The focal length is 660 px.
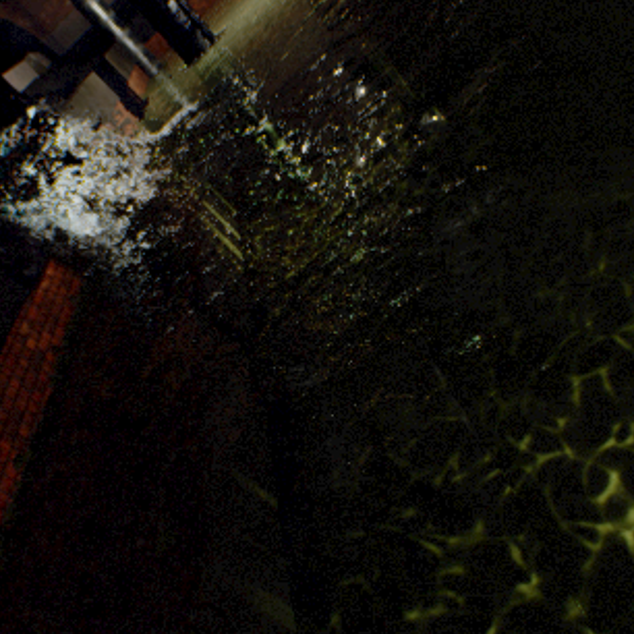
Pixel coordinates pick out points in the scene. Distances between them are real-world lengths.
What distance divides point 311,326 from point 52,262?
4835 millimetres

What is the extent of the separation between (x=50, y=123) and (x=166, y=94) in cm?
988

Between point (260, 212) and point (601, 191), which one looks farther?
point (260, 212)

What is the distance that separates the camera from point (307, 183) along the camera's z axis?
17.2 m

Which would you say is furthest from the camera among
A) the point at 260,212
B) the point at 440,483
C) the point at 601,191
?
the point at 260,212

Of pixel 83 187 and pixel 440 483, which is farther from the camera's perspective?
pixel 83 187

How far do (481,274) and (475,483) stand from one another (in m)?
4.01

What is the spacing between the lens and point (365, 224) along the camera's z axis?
44.1ft

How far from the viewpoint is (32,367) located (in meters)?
5.88

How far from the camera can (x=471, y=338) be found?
9.06 metres

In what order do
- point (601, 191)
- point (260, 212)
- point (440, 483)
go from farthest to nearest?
point (260, 212) > point (601, 191) > point (440, 483)

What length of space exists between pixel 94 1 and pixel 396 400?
14.8 m

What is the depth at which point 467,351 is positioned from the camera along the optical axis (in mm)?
8875

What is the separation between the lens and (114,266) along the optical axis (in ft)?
30.4

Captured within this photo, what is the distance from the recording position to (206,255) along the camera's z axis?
40.4 ft

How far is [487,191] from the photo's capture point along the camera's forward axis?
11472 mm

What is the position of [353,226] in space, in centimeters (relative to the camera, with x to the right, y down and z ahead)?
(78, -177, 1376)

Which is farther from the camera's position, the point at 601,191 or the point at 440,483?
the point at 601,191

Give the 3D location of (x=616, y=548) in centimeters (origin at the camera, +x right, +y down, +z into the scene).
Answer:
(272, 211, 569)

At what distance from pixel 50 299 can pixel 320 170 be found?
11364mm

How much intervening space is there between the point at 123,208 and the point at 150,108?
7.15 meters

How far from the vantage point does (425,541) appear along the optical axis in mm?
6809

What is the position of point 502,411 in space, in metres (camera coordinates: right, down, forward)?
(2.22, 1.15, 7.70)
